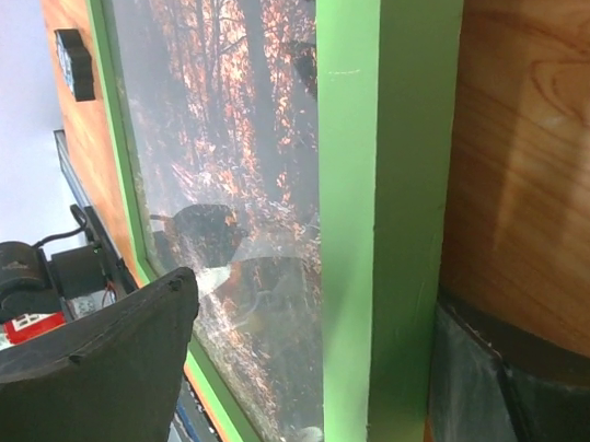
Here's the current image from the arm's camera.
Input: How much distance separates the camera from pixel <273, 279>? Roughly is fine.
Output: Roughly 204 mm.
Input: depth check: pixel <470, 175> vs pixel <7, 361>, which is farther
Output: Pixel <470, 175>.
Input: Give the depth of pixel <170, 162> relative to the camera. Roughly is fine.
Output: Close to 294 mm.
